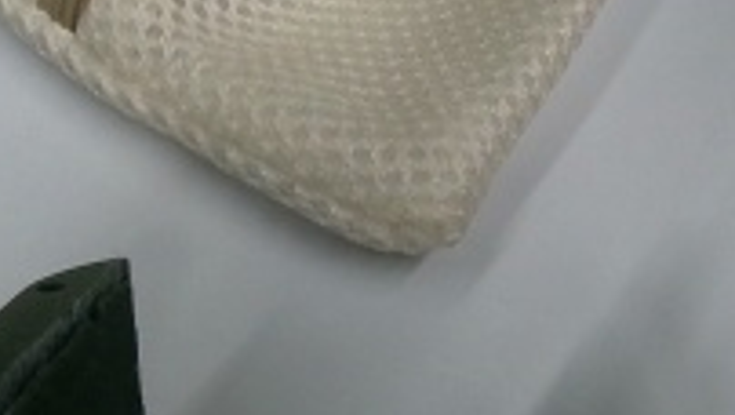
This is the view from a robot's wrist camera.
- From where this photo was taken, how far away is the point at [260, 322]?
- approximately 4.9 inches
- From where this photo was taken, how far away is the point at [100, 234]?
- approximately 5.1 inches
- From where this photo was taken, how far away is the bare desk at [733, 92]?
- approximately 6.0 inches
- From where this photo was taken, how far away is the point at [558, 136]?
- approximately 5.7 inches
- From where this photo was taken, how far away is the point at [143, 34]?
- approximately 5.6 inches
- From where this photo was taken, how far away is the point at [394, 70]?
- approximately 5.7 inches
